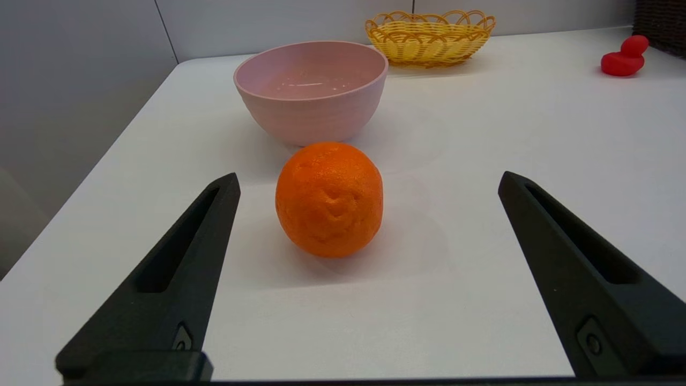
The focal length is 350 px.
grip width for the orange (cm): 7.0
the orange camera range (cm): 20.8
